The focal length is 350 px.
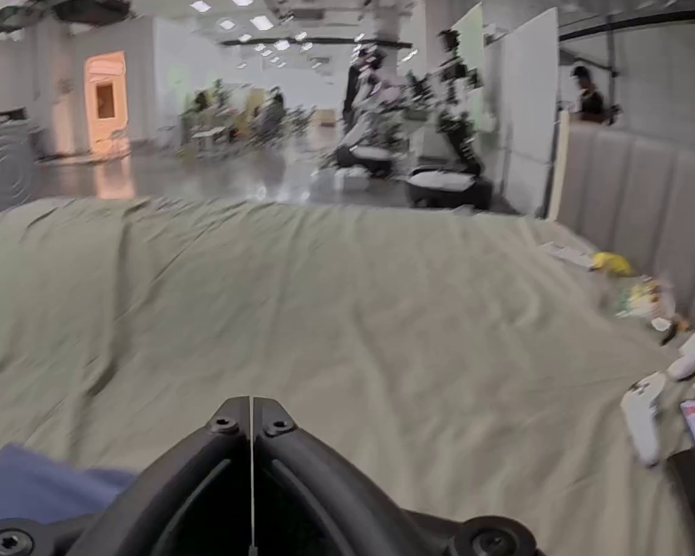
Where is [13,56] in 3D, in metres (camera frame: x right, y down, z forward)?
(-6.543, -4.660, 3.739)

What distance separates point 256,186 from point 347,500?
3.823 m

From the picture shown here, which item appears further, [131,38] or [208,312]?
[131,38]

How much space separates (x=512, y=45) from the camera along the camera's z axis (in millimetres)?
2765

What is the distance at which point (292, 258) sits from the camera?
2.221 feet

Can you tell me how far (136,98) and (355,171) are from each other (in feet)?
17.229

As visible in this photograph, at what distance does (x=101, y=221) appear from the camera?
0.774 m

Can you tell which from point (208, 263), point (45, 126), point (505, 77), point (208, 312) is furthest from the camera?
point (45, 126)

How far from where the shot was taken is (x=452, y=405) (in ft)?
1.215

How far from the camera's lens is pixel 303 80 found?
21.159 feet

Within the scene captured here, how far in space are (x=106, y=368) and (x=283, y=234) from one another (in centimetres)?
52.7

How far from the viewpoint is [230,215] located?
35.23 inches

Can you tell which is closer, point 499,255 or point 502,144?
point 499,255

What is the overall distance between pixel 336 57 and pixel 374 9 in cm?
138.8

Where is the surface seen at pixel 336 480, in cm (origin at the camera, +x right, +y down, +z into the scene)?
(0.0, 4.4, 6.8)

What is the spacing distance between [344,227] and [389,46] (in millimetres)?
7074

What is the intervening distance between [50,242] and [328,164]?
4.409 m

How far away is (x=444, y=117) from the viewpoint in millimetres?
2566

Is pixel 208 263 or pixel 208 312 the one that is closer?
pixel 208 312

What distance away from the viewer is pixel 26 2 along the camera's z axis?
3.153 m

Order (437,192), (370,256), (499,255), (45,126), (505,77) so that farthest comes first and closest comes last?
(45,126) > (505,77) > (437,192) > (499,255) > (370,256)

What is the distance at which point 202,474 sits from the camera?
0.067 metres

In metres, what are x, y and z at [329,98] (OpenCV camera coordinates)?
(-0.223, -3.705, 6.654)
